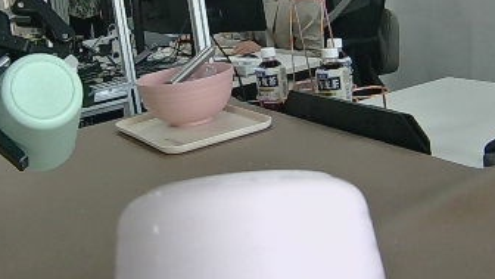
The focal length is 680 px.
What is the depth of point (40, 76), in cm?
49.6
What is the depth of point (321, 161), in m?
0.994
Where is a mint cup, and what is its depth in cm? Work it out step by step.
Pixel: (34, 102)
Edge pixels: (9, 68), (74, 145)
Span in the image = √((74 − 9)² + (145 − 68)²) = 101 px
True span ≈ 7.9 cm
Distance from the camera = focal length × true span / span in the image = 680 × 7.9 / 101 = 53.2 cm
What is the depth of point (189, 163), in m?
1.089
